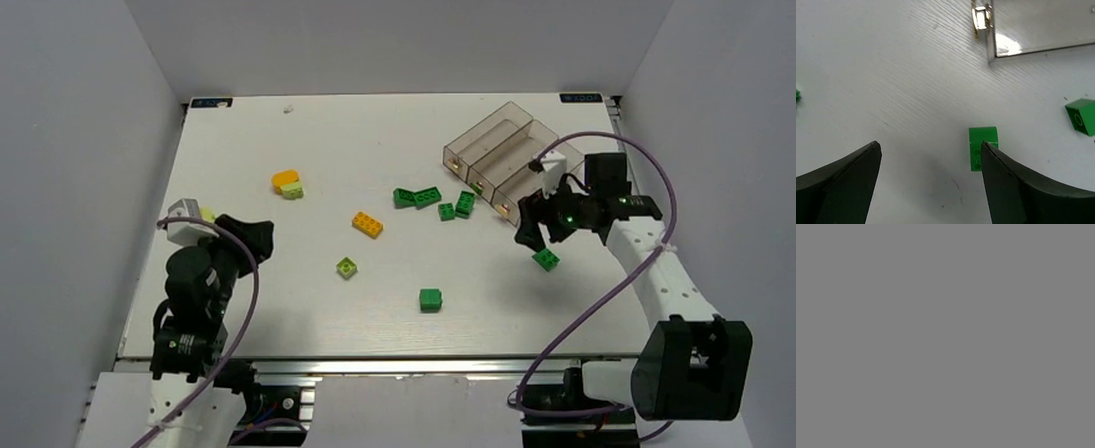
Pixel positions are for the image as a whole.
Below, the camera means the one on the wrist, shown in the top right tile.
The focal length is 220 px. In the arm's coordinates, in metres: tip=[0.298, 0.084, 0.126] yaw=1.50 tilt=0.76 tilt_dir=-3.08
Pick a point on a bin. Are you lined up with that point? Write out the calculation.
Bin: pixel (1044, 19)
Where the gripper would land, going straight down: (945, 124)
Offset right in the image ~ 0.104 m
Offset up in the image ~ 0.116 m
Image right, in the arm's axes = (cos(yaw), sin(yaw)) = (cos(1.50), sin(1.50)) = (0.071, 0.997)
Image up, in the arm's axes = (-sin(yaw), cos(yaw)) = (-0.997, 0.071)
Move = offset right * image right + offset up * image up = 0.104 * (0.071, 0.997) + 0.116 * (-0.997, 0.071) = (-0.108, 0.112) m
Goal = tip + move = (0.298, 0.084) + (-0.108, 0.112) = (0.190, 0.196) m
Length of the move = sqrt((-0.108)**2 + 0.112**2) = 0.156 m
Lined up (within 0.02 m)? 0.156 >= 0.02, so no
